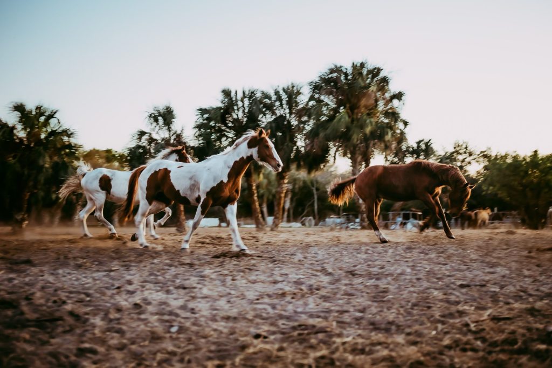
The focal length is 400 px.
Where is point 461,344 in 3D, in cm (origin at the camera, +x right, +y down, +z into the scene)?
(153, 132, 331)

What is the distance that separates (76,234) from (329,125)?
1219 centimetres

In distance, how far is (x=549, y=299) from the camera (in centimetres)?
431

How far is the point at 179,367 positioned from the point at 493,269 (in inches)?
181

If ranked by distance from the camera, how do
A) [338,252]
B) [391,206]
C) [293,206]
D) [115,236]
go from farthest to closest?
[293,206], [391,206], [115,236], [338,252]

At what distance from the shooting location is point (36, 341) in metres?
3.32

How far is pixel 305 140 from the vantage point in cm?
2005

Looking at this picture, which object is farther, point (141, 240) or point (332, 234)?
point (332, 234)

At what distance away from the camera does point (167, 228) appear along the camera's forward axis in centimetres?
2262

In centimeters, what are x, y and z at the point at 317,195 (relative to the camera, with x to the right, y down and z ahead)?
(507, 137, 4884)

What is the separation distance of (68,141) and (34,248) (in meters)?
11.8

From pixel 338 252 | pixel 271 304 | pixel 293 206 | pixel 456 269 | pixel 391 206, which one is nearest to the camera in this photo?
pixel 271 304

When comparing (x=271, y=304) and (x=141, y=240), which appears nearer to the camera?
(x=271, y=304)

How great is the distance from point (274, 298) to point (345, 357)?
1.44 meters

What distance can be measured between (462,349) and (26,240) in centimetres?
1005

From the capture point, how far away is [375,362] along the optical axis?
3064 millimetres

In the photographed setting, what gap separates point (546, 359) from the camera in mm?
3068

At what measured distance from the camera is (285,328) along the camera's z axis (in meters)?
3.63

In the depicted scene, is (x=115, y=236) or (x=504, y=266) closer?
(x=504, y=266)

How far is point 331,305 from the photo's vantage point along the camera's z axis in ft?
13.9

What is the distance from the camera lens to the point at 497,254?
270 inches

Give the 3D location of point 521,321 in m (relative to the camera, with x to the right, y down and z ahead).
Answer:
(2.25, 1.26, 3.68)

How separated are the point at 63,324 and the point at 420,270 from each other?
4473 mm
